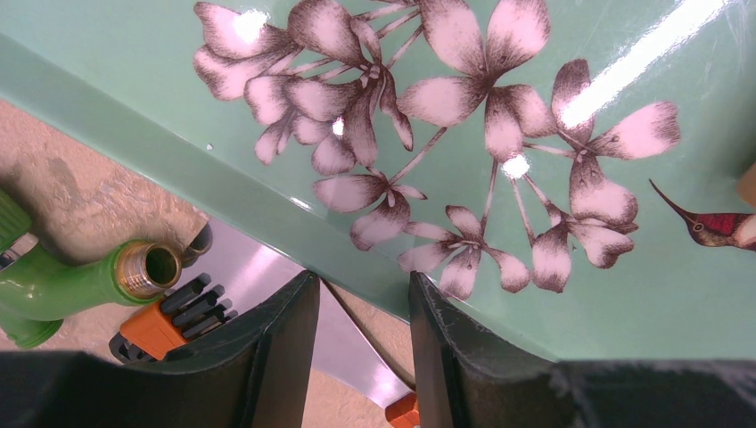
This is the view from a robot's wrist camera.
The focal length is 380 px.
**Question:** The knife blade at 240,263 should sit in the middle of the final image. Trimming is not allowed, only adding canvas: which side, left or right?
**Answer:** Left

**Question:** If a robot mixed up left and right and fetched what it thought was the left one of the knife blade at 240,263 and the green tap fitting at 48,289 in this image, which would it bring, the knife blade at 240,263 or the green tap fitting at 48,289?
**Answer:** The knife blade

